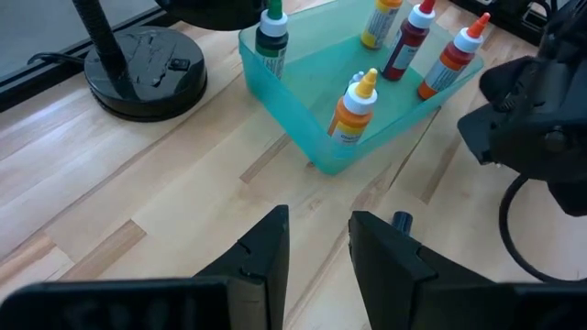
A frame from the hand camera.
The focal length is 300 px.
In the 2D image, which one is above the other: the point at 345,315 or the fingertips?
The fingertips.
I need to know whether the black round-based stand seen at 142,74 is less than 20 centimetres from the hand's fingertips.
No.
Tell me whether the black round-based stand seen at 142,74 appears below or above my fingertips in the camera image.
Above.
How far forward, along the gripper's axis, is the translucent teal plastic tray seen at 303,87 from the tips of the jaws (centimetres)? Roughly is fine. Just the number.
30
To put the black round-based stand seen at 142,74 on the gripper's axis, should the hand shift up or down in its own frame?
up
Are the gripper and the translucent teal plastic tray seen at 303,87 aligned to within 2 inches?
Yes.
